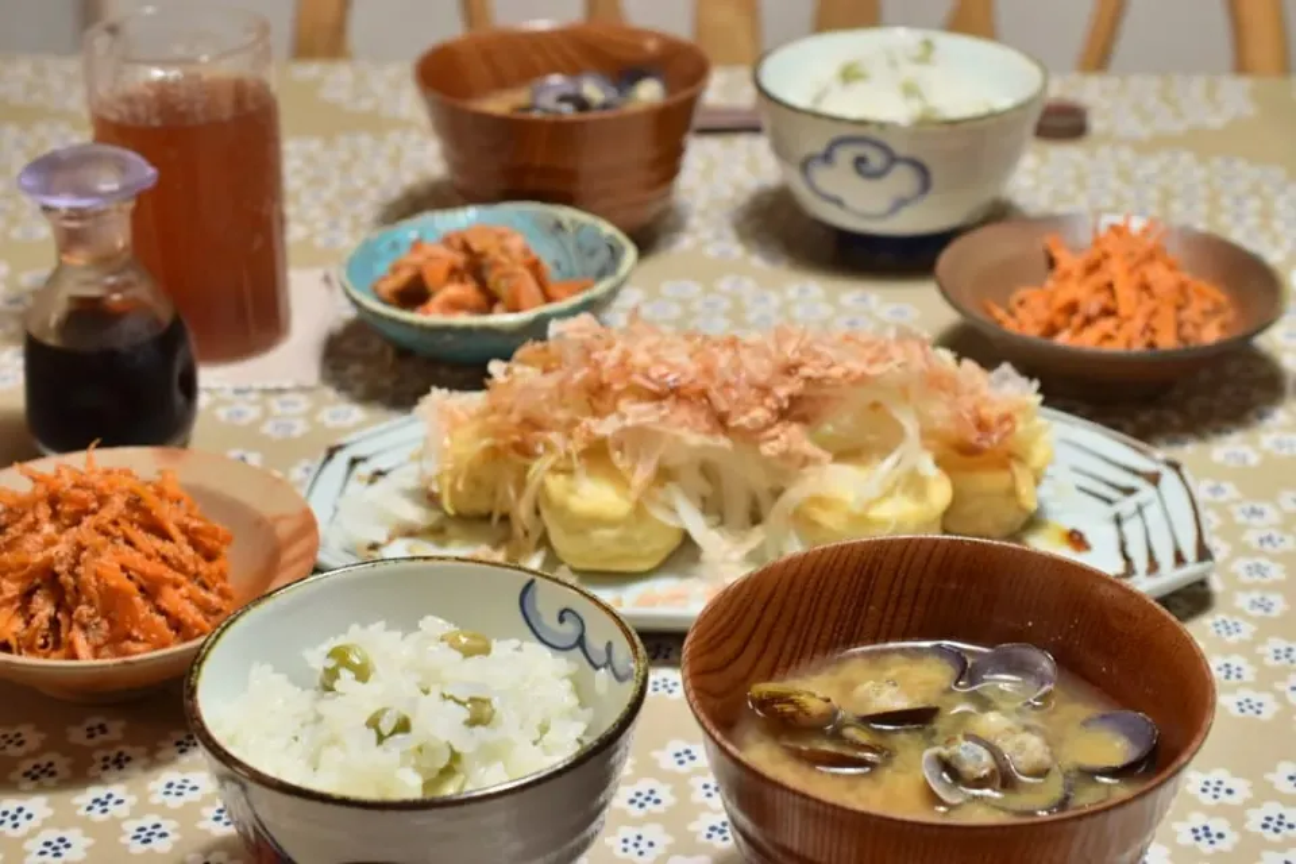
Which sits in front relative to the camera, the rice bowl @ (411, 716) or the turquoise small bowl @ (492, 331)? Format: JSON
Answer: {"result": "rice bowl"}
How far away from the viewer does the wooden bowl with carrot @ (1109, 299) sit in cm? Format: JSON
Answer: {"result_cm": 89.5}
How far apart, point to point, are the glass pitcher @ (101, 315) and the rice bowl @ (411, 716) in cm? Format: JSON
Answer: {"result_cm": 24.3}
